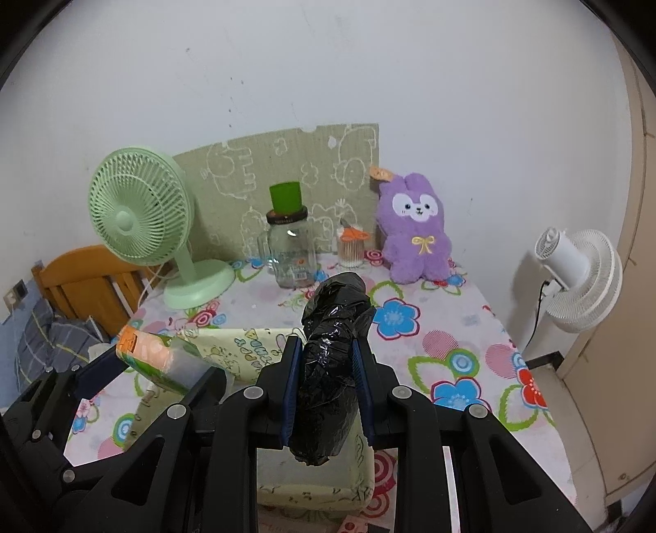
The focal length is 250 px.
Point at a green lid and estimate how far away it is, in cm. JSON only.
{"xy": [285, 195], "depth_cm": 38.6}
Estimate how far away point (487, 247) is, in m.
0.567
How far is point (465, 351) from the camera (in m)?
0.298
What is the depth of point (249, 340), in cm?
23.7
